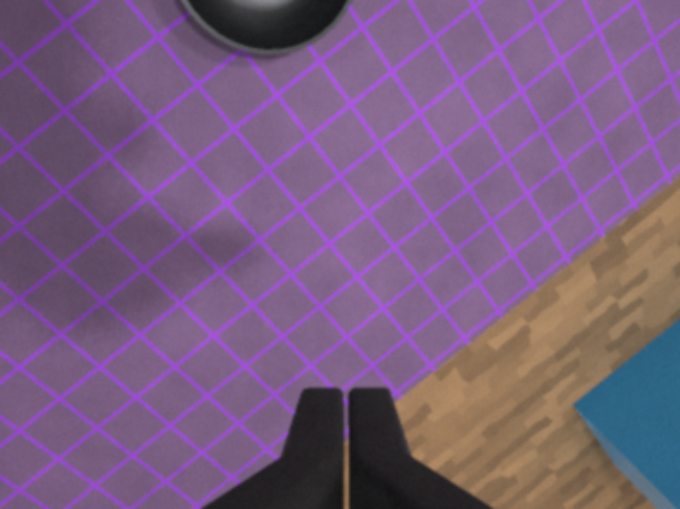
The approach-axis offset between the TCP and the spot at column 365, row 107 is 12 inches.
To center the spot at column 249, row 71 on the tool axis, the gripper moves 3 inches to the left and 4 inches up.
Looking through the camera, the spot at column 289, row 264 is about 18 inches away.
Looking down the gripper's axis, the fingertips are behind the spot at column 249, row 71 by 11 inches.
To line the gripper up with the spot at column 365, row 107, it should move 1 inch to the right and 3 inches up.
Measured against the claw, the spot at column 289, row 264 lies left.
